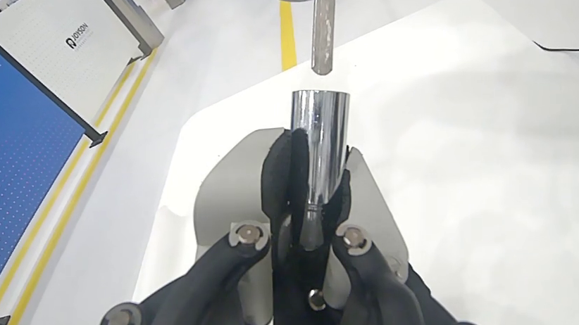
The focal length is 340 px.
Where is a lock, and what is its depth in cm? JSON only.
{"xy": [320, 116], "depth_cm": 11.5}
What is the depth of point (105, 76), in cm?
311.0
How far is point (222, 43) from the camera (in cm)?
285.9
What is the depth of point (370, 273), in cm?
8.4
